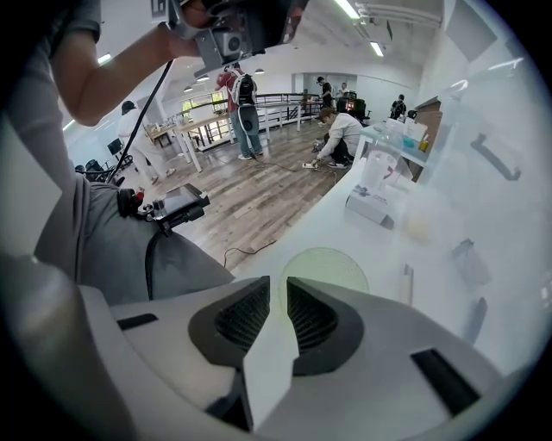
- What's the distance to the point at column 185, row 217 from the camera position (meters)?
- 0.203 meters
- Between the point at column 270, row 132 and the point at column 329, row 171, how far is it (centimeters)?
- 230.5 centimeters
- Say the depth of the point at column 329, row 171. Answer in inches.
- 69.0 inches
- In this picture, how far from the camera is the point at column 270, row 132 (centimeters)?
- 310.3 centimeters
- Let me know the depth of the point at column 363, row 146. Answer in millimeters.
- 883 millimeters
